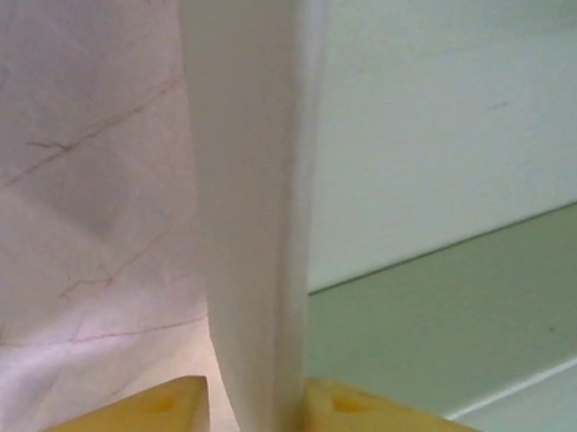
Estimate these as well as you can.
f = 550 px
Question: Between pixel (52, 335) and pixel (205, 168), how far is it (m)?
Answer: roughly 0.046 metres

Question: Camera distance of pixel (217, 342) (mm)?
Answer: Maybe 119 millimetres.

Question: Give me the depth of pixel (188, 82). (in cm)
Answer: I'd estimate 11.3 centimetres.

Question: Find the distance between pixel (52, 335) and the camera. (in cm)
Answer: 10.7 centimetres from the camera.

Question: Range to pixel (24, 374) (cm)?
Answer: It's about 10.5 centimetres away.

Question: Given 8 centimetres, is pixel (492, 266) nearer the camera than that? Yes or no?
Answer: No.

